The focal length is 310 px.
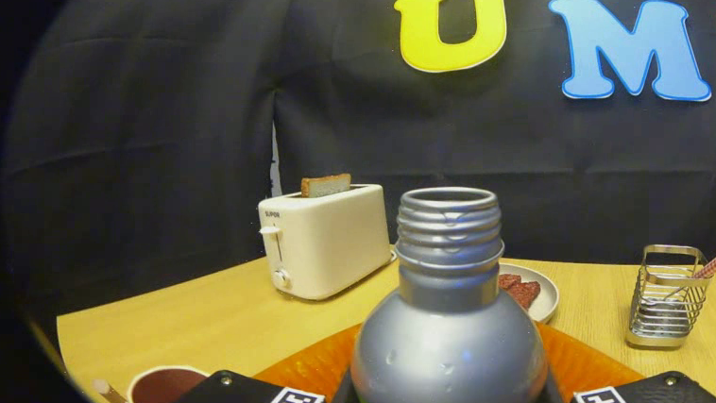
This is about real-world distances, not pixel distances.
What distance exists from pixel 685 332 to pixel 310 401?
1.008 feet

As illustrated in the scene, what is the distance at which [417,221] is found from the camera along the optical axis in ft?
0.267

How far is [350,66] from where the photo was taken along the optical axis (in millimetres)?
805

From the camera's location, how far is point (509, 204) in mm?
557

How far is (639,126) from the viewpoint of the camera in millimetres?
371

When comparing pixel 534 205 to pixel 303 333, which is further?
pixel 534 205

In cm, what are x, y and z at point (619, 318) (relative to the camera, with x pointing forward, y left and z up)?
(21.2, -25.6, -14.5)

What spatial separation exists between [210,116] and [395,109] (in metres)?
0.634

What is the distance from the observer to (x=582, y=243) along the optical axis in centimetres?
46.5

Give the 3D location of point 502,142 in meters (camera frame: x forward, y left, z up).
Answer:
(0.556, -0.282, 0.137)

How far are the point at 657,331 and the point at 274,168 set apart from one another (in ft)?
3.620

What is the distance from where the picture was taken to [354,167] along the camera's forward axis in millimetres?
821

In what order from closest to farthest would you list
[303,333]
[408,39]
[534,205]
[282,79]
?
1. [303,333]
2. [534,205]
3. [408,39]
4. [282,79]

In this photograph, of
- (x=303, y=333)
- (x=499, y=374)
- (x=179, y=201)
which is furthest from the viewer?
(x=179, y=201)

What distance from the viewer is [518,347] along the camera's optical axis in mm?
72

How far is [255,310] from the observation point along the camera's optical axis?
0.397 m

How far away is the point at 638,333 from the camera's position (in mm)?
167

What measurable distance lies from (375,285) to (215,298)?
26.3cm

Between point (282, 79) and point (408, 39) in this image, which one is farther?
point (282, 79)

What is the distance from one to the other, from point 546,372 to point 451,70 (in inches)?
27.13

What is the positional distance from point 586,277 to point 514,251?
23.6 centimetres

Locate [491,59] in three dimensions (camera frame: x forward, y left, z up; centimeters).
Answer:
(54.9, -26.2, 35.1)

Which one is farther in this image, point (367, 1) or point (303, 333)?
point (367, 1)
